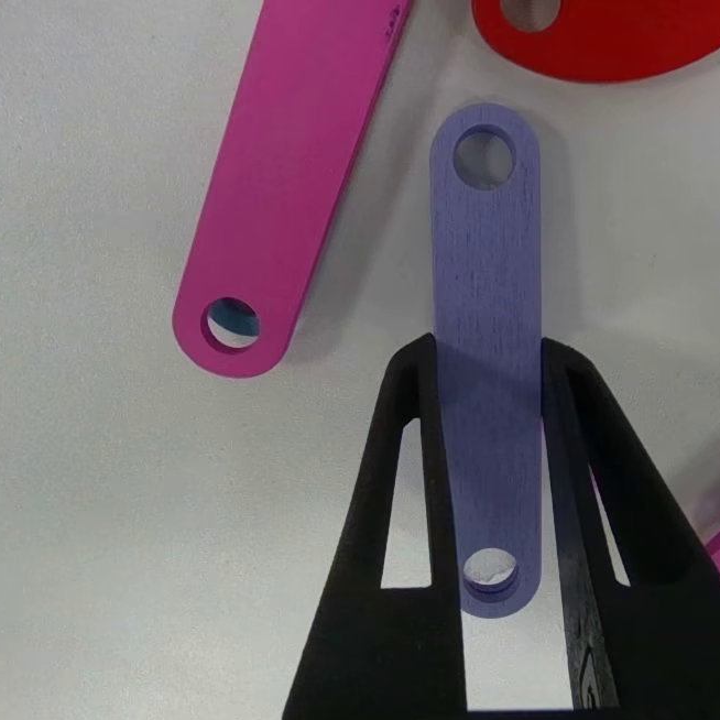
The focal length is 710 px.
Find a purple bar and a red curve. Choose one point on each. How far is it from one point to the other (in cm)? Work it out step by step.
Purple bar: pixel (484, 285), depth ~ 11.4 cm
Red curve: pixel (623, 32), depth ~ 11.0 cm
Offset in the image plane ~ 4.5 cm
Depth offset = 11.4 - 11.0 = 0.4 cm
Straight-line distance = sqrt(offset in the image plane**2 + depth offset**2) = sqrt(4.5**2 + 0.4**2) = 4.5 cm
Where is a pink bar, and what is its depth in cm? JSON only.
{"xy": [292, 177], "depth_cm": 11.1}
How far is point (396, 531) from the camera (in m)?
0.144
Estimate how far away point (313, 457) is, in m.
0.138
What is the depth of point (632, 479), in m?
0.095
